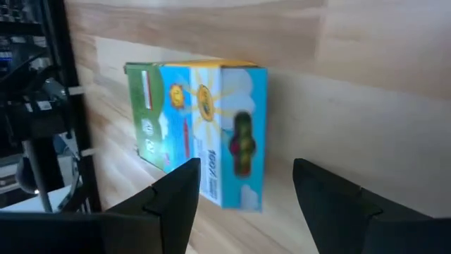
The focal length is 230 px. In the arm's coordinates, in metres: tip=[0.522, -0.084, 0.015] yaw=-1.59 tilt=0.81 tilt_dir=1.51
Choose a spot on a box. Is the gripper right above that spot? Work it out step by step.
Box: at (199, 98)
Where the gripper would land: (248, 166)
Offset right in the picture ~ -0.026 m
Offset up in the picture ~ 0.031 m
Picture right, in the arm's axes = (cos(yaw), sin(yaw)) = (cos(-1.59), sin(-1.59)) = (-0.019, -1.000)
Picture up, in the arm's axes = (-sin(yaw), cos(yaw)) = (1.000, -0.019)
Move = offset right * picture right + offset up * picture up = -0.026 * (-0.019, -1.000) + 0.031 * (1.000, -0.019) = (0.031, 0.025) m
Goal = tip + move = (0.522, -0.084) + (0.031, 0.025) = (0.553, -0.059) m
Length of the move = sqrt(0.031**2 + 0.025**2) = 0.040 m
Lined up (within 0.02 m)? 0.040 >= 0.02, so no
